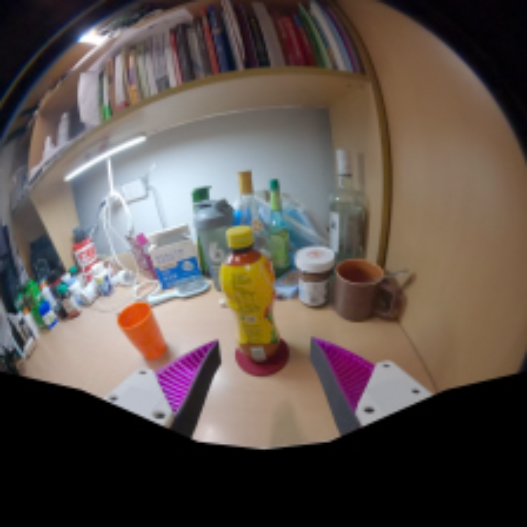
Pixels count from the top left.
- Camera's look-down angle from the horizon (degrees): 28
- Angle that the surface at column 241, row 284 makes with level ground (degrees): 79
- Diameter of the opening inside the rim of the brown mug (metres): 0.09
